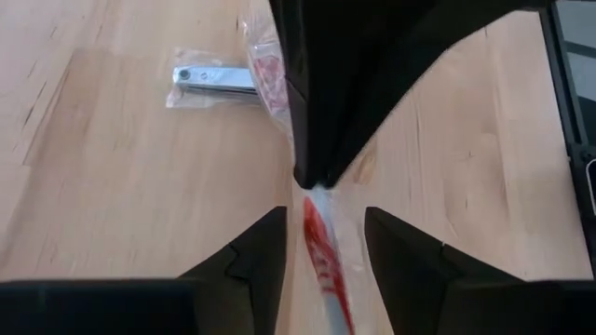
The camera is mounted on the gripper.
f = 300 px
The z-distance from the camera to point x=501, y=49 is 23.5 cm.
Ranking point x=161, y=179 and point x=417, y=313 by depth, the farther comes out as point x=161, y=179.
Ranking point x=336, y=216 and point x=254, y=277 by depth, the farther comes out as point x=336, y=216.
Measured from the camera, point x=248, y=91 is 18.0 cm away.
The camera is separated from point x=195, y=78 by 17.3 cm.
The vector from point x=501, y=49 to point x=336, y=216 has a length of 19.4 cm.
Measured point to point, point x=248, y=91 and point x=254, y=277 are 13.8 cm apart.
